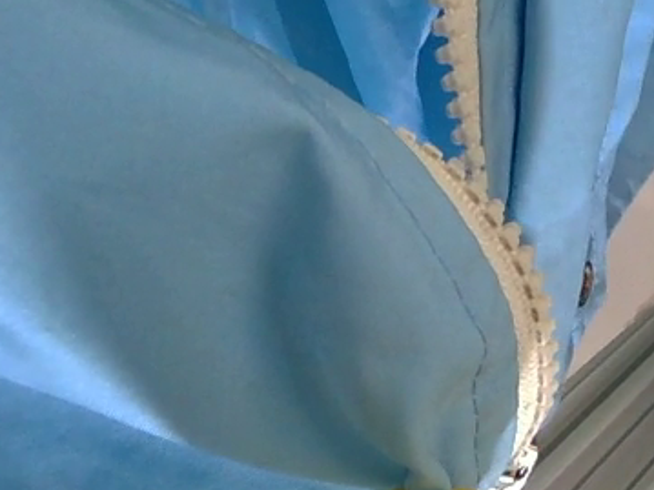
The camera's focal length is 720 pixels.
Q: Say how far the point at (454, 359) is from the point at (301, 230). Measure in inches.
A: 1.1
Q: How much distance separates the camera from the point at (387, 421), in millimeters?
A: 99
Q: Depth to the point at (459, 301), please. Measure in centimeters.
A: 10.0
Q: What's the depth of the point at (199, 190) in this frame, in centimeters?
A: 11.3
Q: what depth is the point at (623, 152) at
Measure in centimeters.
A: 27.9
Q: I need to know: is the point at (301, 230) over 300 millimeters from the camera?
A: no
